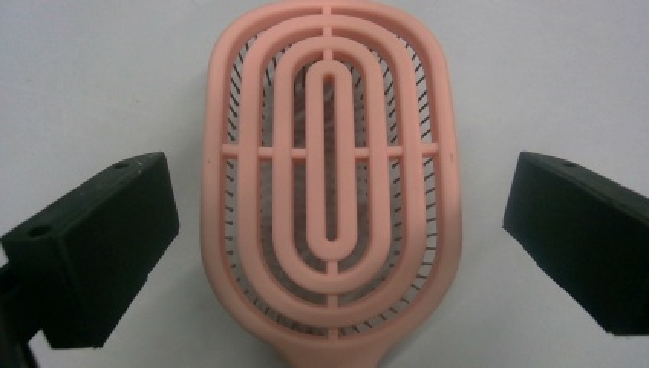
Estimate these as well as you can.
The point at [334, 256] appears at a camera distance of 9.6 cm.
